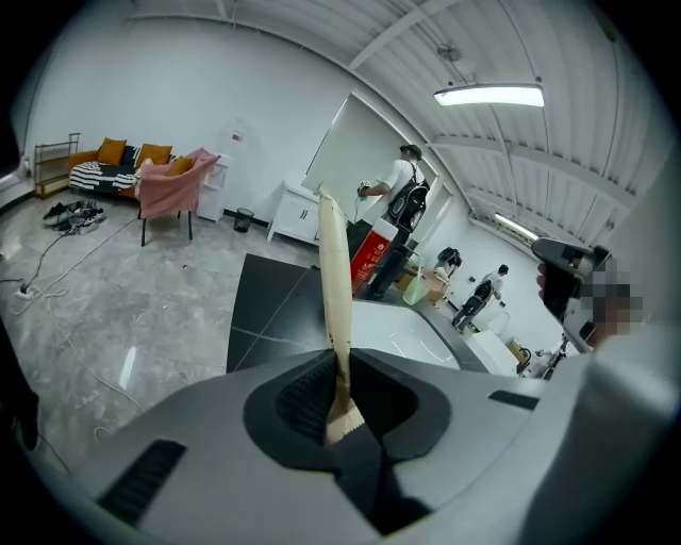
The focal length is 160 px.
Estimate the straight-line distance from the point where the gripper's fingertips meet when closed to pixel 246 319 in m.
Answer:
0.188

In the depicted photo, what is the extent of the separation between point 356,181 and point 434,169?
1908 mm

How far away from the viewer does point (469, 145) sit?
5.394 ft

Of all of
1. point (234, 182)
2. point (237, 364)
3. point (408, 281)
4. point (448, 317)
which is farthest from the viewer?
point (448, 317)

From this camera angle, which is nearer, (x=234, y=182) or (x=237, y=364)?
(x=237, y=364)

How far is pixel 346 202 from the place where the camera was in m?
2.673

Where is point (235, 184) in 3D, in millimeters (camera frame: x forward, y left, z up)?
(1839, 1460, 1221)

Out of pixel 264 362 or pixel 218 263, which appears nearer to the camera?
pixel 264 362

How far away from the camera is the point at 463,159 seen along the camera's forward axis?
2.269 m

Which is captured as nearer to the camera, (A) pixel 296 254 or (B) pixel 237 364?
(B) pixel 237 364

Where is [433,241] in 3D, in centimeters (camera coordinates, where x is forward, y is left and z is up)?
(407.2, -258.3, 87.0)

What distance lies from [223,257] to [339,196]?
2.003 meters

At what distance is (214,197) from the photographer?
1.565 m

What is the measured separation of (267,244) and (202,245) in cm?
80.4

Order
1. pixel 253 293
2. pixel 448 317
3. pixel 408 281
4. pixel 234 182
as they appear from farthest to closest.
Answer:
pixel 448 317, pixel 408 281, pixel 234 182, pixel 253 293

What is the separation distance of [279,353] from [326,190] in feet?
8.702

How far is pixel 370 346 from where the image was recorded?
318mm

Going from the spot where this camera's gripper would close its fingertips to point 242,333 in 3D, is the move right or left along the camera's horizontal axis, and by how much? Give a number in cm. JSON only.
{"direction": "left", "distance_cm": 14.7}

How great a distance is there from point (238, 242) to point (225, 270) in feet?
1.957

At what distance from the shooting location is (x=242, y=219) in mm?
1827

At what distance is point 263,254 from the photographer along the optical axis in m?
1.744

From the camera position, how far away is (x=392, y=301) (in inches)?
21.34

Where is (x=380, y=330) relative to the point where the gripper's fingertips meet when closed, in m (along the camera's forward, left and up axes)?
(0.273, -0.091, -0.093)

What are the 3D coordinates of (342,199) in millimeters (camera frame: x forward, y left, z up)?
(2611, -22, 1248)

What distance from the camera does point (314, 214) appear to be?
2.087 meters

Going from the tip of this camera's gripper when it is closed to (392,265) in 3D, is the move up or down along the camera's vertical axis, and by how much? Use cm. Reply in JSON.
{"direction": "up", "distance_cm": 7.4}

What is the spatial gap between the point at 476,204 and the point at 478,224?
60.5 centimetres
